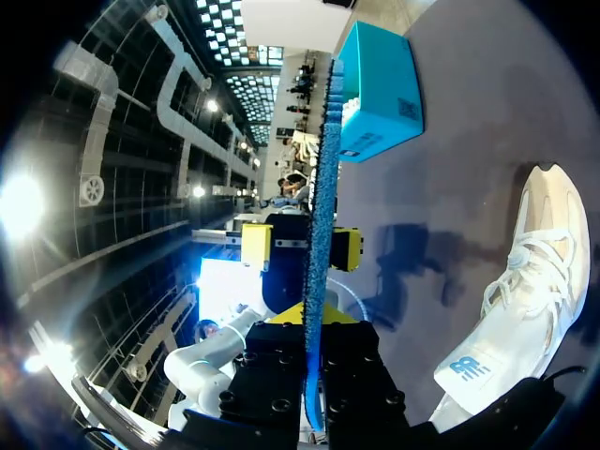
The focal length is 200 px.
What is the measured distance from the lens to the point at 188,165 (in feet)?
18.008

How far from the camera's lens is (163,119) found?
139.98 inches

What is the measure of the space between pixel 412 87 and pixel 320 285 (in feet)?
1.416

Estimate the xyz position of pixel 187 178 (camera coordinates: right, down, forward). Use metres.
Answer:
(-4.256, -1.771, 5.574)

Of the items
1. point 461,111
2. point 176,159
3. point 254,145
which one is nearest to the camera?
point 461,111

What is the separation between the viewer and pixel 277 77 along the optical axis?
5901 millimetres

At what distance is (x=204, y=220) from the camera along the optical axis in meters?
6.869

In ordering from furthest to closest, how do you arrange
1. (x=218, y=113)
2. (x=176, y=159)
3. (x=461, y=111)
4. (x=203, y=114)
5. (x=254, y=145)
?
(x=254, y=145), (x=218, y=113), (x=203, y=114), (x=176, y=159), (x=461, y=111)

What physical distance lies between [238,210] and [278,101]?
4703 mm

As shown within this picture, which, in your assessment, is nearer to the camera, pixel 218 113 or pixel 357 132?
pixel 357 132

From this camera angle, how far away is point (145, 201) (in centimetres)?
384.4

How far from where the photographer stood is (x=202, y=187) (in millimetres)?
6489

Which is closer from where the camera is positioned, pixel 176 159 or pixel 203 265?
pixel 203 265

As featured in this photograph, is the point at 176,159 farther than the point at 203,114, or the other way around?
the point at 203,114

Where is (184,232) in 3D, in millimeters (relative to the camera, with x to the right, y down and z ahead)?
(-4400, 48, 5709)

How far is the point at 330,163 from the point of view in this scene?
6.2 cm

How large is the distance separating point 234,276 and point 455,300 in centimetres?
185.7

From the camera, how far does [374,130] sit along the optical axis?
0.356 meters

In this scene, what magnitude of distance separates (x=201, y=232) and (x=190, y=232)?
1.346ft

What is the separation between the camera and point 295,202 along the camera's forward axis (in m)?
3.473

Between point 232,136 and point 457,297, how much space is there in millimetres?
9315

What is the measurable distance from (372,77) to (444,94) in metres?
0.138

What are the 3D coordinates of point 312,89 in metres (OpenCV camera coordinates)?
(-0.016, -5.236, 5.966)
